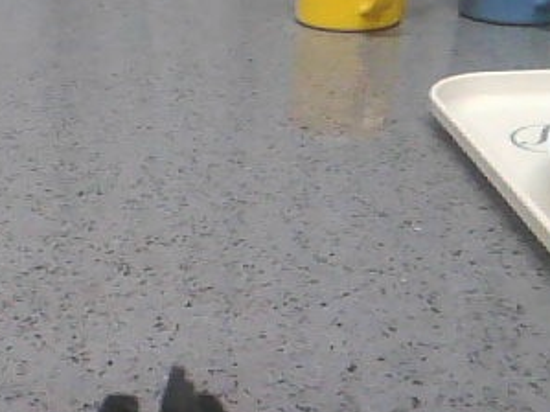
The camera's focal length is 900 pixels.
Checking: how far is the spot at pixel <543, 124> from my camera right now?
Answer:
16.6 in from the camera.
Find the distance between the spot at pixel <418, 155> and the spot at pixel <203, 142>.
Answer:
Just about 3.6 in.
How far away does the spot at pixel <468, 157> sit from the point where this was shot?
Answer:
Estimated at 15.3 in.
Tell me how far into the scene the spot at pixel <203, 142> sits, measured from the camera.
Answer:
Maybe 15.7 in.
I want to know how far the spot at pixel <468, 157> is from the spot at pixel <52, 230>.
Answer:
7.0 in or so.
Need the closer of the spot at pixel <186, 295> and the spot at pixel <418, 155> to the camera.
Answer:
The spot at pixel <186, 295> is closer.
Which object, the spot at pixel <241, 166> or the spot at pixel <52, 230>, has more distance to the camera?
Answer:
That would be the spot at pixel <241, 166>.
